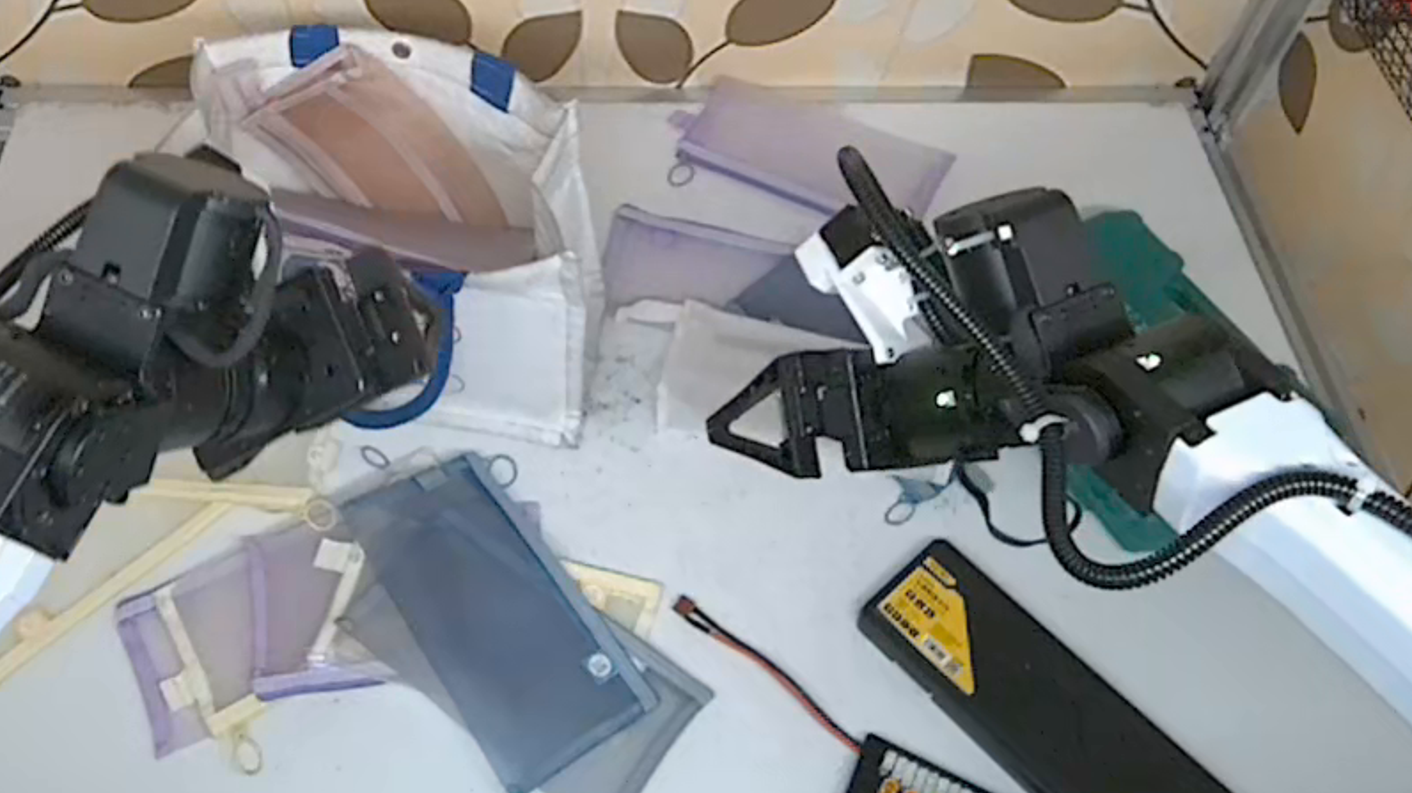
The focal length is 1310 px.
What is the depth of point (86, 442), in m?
0.444
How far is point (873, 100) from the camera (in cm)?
125.7
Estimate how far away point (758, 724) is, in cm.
86.8
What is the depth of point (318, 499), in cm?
95.4
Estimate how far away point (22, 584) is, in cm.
44.4
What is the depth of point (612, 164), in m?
1.204
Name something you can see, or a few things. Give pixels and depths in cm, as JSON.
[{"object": "pink mesh pouch", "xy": [341, 103], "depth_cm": 96.6}, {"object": "purple mesh pouch", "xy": [650, 252], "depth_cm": 113.5}]
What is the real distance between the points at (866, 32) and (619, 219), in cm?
30.1
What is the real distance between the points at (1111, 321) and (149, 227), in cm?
44.5
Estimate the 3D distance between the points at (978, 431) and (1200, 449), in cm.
13.6
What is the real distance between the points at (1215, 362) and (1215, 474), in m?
0.059
